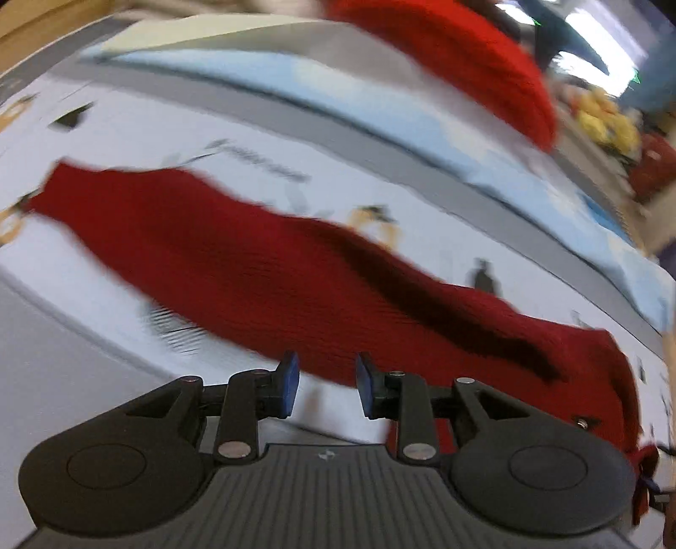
Query: How far back from the lens is the point at (364, 174) (centimeters)? Answer in JSON.
Result: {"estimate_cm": 41}
Query: How far back from the lens is the point at (550, 215) (centimeters)? Answer in JSON.
Result: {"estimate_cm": 55}
Query: How far back from the lens is the point at (580, 139) (centimeters)? Answer in JSON.
Result: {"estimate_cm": 86}
Query: How far back from the lens is the point at (543, 248) (centimeters)? Answer in JSON.
Result: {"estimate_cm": 50}
Query: How far back from the lens is the point at (344, 36) (centimeters)? Answer in JSON.
Result: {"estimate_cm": 41}
Query: How far back from the lens is the point at (286, 507) (centimeters)? Answer in JSON.
Result: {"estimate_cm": 4}
Query: How far is the point at (282, 20) from me, looking through this camera (centimeters)? Answer in JSON.
Result: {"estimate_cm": 39}
